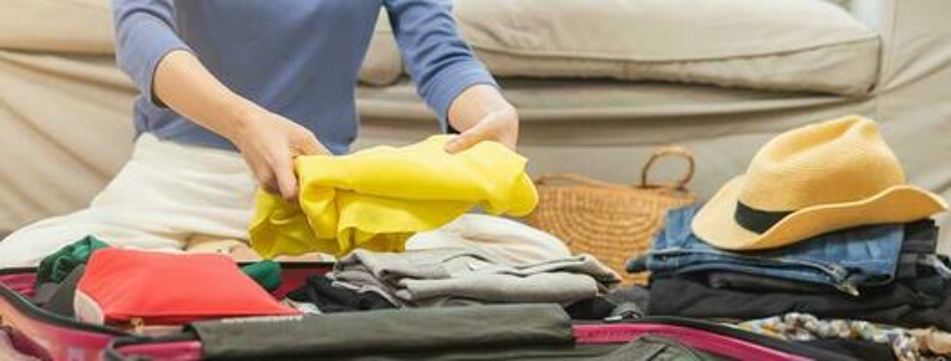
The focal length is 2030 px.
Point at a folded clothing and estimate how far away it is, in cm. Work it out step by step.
Pixel: (387, 197)
Opposite edges: (250, 226), (521, 168)
Span in the image = sqrt((521 - 250)^2 + (226 - 168)^2) = 277 px
True span ≈ 34.4 cm
Depth = focal length * true span / span in the image = 2030 * 34.4 / 277 = 252.1 cm
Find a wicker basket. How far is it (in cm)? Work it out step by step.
Pixel: (610, 212)
Opposite edges: (528, 222), (693, 197)
Span in the image = sqrt((693 - 528)^2 + (222 - 197)^2) = 167 px
True span ≈ 32.3 cm
Depth = focal length * true span / span in the image = 2030 * 32.3 / 167 = 392.6 cm
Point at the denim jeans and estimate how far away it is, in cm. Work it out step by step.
Pixel: (790, 260)
Opposite edges: (631, 260), (895, 260)
Span in the image = 895 - 631 = 264 px
True span ≈ 35.4 cm
Depth = focal length * true span / span in the image = 2030 * 35.4 / 264 = 272.2 cm
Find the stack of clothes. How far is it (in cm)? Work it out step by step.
Pixel: (452, 280)
Opposite edges: (290, 295), (619, 280)
Span in the image = sqrt((619 - 290)^2 + (295 - 280)^2) = 329 px
True span ≈ 39.1 cm
Depth = focal length * true span / span in the image = 2030 * 39.1 / 329 = 241.3 cm
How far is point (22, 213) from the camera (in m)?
3.959
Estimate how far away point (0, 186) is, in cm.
394.1
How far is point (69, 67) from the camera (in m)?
3.968
